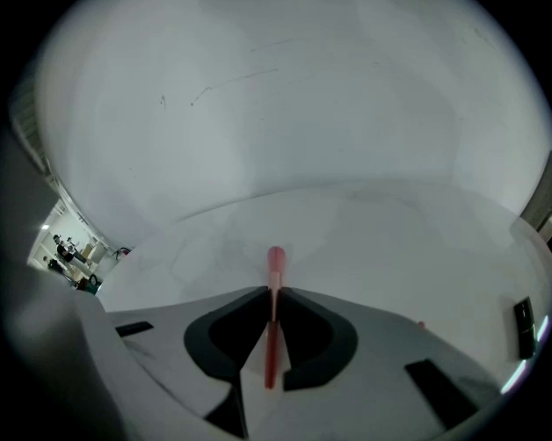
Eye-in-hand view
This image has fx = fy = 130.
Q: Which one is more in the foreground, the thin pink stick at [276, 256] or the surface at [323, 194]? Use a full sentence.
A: Comparing how far the thin pink stick at [276, 256] and the surface at [323, 194] are from the camera, the nearer is the thin pink stick at [276, 256].
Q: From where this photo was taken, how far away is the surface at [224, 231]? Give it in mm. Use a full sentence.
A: In camera coordinates, the surface at [224, 231] has a depth of 172 millimeters.
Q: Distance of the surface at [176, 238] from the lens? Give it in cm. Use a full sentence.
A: In camera coordinates, the surface at [176, 238] has a depth of 18.7 centimeters.
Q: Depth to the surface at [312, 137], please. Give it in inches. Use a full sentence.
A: From the viewpoint of this photo, the surface at [312, 137] is 6.3 inches away.
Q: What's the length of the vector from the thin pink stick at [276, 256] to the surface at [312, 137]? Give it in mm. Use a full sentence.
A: The direct distance between the thin pink stick at [276, 256] and the surface at [312, 137] works out to 162 millimeters.
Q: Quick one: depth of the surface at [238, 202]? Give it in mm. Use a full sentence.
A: The range from the camera to the surface at [238, 202] is 213 millimeters.
